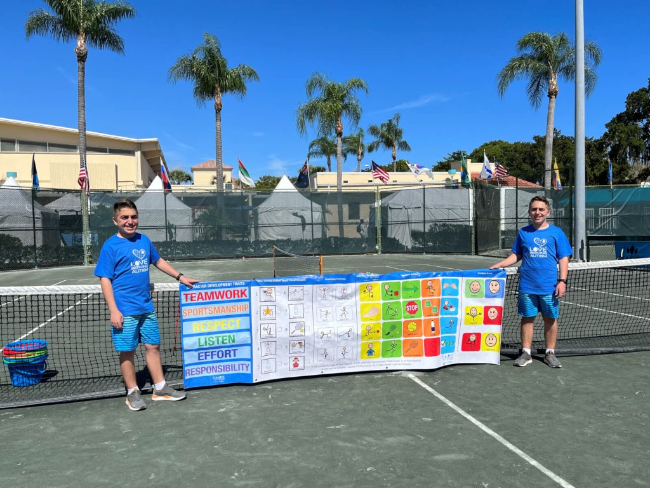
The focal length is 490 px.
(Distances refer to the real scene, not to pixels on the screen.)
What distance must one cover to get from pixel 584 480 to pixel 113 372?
16.0 ft

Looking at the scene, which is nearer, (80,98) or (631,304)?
(631,304)

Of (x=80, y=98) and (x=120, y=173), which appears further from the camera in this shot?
(x=120, y=173)

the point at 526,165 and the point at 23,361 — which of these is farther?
the point at 526,165

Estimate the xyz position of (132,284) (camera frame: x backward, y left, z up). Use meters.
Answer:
(-4.38, 1.73, -0.36)

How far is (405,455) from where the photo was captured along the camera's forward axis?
346cm

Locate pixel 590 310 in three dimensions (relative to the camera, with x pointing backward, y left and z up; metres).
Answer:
(-8.91, -4.85, -1.21)

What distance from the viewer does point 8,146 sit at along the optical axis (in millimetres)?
41188

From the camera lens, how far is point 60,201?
866 inches

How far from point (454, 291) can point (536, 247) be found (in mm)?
1013

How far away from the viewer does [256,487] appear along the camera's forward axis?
121 inches

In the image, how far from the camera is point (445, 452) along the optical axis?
3.50 m

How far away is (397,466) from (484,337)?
8.78ft

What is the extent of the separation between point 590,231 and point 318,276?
2307 centimetres

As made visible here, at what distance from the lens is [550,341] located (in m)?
5.52

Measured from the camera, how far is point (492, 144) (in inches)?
3091

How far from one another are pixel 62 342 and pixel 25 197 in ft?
53.0

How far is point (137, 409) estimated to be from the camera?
441 centimetres

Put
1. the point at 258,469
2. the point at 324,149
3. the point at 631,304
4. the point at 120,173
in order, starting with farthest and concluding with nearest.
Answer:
the point at 324,149 > the point at 120,173 > the point at 631,304 > the point at 258,469

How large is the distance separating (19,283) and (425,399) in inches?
586

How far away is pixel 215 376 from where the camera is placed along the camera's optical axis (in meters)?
5.03

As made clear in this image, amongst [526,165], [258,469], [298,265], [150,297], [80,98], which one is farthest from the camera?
[526,165]

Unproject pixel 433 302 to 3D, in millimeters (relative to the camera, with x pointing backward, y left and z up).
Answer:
(-5480, -1218, -661)
